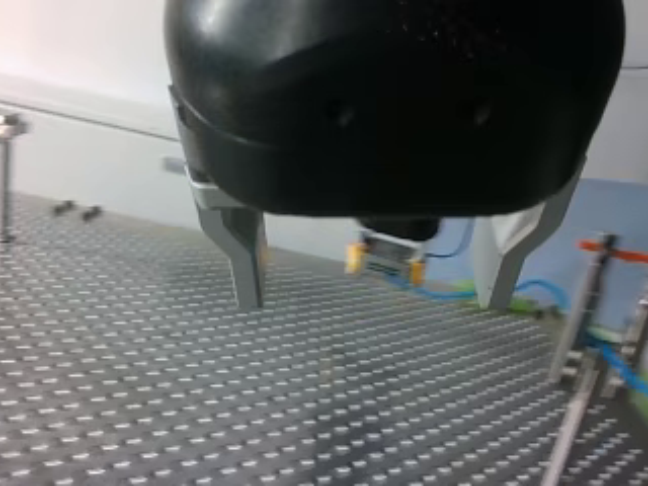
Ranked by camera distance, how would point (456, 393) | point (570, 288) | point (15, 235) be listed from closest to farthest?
point (456, 393)
point (15, 235)
point (570, 288)

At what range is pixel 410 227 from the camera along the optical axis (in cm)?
48.9

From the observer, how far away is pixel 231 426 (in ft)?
1.143

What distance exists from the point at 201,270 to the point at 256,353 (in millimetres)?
163

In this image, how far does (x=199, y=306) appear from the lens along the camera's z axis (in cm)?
50.0

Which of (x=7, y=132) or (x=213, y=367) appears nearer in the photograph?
(x=213, y=367)

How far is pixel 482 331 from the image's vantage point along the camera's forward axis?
1.939ft

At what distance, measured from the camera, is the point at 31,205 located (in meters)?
0.658

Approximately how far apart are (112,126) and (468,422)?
3.015 feet

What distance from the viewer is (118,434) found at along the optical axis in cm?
31.9

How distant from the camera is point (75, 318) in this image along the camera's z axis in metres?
0.432

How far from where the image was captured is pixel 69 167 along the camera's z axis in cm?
114.0

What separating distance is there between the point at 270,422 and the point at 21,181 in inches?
38.12

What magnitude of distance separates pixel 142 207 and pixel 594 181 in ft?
2.737

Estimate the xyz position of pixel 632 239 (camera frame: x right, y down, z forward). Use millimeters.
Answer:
(480, -4, 958)

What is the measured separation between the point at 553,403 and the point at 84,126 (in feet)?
3.140

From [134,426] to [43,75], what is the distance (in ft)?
3.636

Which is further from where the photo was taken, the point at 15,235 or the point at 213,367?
the point at 15,235

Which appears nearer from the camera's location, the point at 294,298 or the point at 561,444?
the point at 561,444

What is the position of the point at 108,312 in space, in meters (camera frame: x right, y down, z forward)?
(-0.159, 0.052, 0.453)

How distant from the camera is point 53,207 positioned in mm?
670

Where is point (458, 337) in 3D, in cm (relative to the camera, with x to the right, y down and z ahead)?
(12.3, 8.6, 56.0)

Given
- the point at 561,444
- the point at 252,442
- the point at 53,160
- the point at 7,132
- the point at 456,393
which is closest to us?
the point at 561,444
